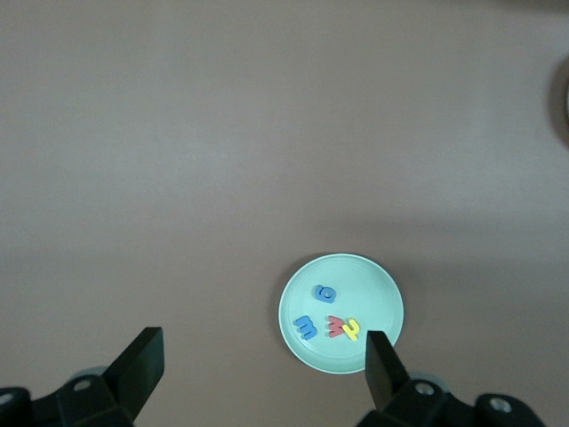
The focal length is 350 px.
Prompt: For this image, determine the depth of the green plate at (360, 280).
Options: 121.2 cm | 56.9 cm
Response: 56.9 cm

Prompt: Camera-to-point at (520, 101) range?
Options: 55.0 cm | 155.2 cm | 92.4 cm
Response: 55.0 cm

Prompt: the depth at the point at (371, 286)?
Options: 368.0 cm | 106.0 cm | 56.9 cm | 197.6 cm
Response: 56.9 cm

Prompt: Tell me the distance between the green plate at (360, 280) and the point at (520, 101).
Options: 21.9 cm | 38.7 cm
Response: 38.7 cm

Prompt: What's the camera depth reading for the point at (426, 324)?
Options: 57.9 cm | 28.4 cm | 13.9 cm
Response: 57.9 cm

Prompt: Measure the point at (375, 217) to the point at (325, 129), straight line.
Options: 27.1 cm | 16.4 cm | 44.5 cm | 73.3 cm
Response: 16.4 cm

